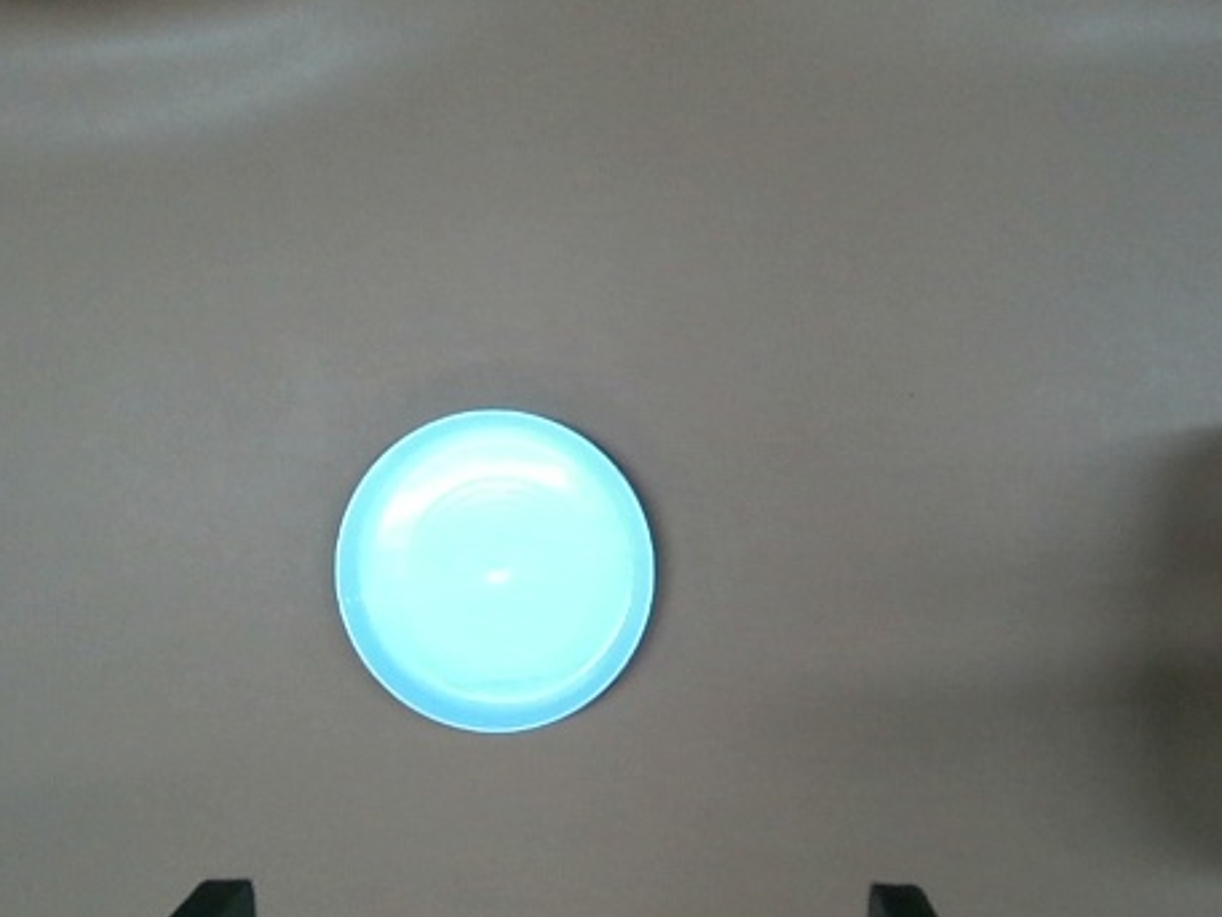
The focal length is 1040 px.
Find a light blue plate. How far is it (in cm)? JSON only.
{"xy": [496, 546], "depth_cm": 60.6}
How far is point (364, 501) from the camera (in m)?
0.602
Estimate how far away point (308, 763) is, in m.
0.627
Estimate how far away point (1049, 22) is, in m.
0.577
